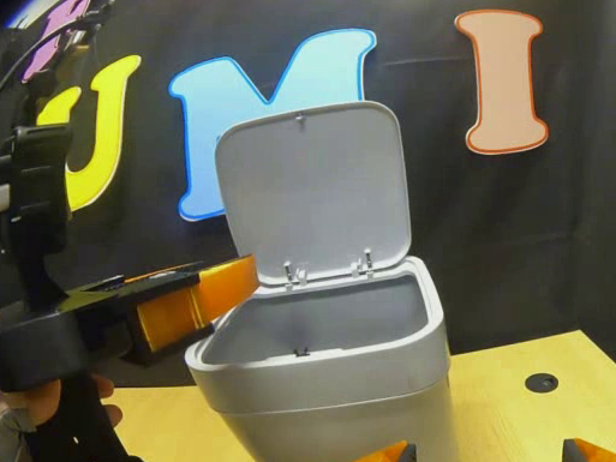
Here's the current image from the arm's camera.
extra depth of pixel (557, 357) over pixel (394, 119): 17 centimeters.
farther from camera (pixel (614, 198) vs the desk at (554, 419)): Pixel (614, 198).
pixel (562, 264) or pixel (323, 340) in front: Pixel (323, 340).
